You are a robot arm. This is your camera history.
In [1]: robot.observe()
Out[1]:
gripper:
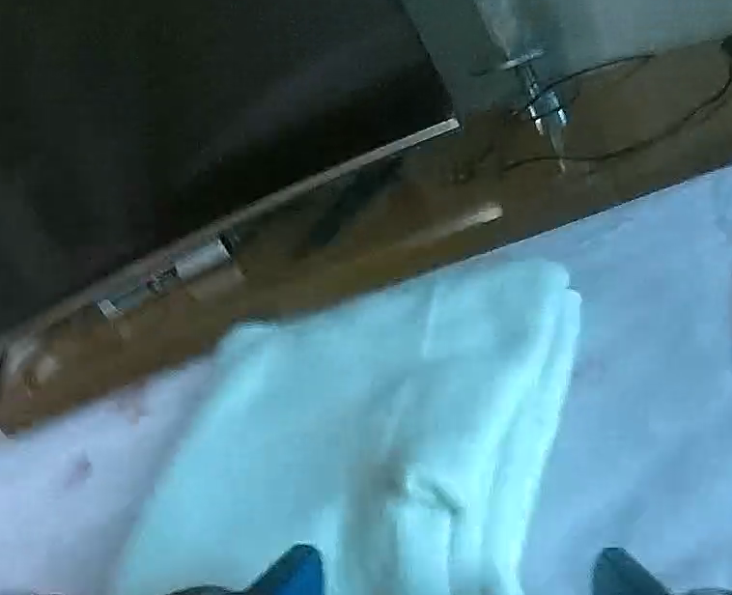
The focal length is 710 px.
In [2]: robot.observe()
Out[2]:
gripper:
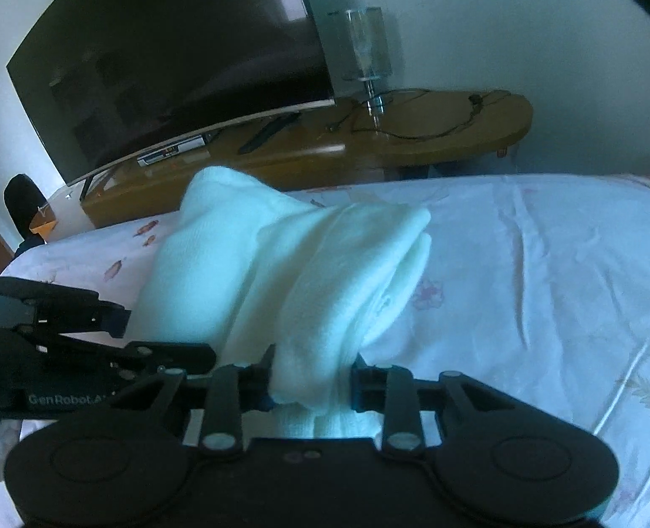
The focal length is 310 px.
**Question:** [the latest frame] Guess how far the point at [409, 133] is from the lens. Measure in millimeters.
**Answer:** 597 mm.

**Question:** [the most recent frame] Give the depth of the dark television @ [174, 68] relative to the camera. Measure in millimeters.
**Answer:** 620 mm.

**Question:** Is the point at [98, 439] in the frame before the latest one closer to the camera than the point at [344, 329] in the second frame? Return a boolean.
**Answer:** False

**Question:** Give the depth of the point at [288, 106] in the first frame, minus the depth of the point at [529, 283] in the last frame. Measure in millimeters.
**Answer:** 669 mm.

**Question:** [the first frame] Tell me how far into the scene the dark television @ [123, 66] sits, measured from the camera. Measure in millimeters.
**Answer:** 886 mm.

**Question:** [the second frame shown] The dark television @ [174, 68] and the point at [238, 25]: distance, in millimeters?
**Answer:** 209 mm.

